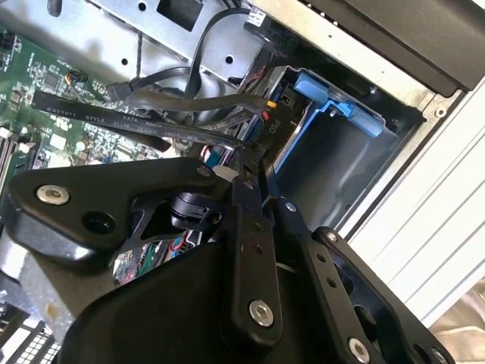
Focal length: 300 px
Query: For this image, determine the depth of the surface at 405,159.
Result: 14.3 centimetres
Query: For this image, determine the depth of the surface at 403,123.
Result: 14.8 centimetres
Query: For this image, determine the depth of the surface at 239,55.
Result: 19.1 centimetres
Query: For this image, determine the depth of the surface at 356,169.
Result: 18.4 centimetres
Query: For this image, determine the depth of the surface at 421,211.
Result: 34.1 centimetres
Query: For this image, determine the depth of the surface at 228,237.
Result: 8.9 centimetres
